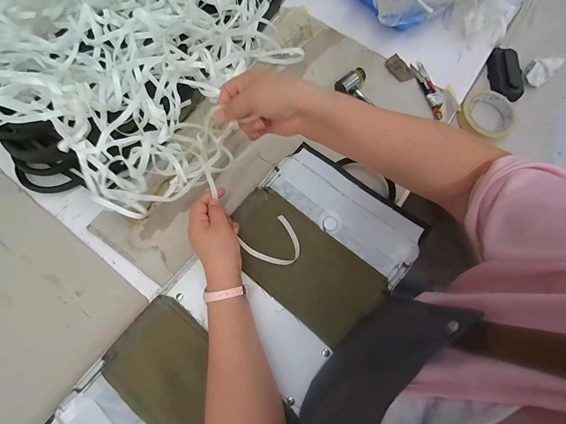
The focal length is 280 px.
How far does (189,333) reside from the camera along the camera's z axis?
38.1cm

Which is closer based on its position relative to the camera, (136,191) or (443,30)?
(136,191)

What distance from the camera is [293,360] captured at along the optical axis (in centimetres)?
36.8

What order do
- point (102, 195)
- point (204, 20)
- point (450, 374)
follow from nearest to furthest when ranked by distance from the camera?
point (450, 374), point (102, 195), point (204, 20)

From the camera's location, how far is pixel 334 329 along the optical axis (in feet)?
1.240

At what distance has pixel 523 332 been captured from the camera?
202 mm

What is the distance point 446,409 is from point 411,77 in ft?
1.641

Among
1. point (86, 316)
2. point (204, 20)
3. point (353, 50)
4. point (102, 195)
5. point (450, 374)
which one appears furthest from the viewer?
point (353, 50)

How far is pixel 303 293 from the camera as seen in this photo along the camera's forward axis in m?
0.391

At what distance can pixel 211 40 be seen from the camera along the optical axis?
0.465m

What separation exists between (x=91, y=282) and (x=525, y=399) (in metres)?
0.485

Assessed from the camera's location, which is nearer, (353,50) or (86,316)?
(86,316)

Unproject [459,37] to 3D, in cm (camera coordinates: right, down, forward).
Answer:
(33.1, -32.8, 52.2)

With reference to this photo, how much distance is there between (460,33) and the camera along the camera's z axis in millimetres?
521

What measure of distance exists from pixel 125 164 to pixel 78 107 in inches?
4.04

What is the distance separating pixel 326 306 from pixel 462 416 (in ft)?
0.640

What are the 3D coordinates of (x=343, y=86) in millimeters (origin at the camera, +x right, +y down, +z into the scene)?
(103, -211, 470)

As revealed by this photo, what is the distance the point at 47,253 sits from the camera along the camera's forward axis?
1.354 feet

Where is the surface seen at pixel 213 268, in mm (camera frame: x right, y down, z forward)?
(-86, 71, 347)

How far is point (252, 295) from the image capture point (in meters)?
0.390

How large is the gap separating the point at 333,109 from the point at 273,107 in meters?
0.063

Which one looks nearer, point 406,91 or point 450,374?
point 450,374

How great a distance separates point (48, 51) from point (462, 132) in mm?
582
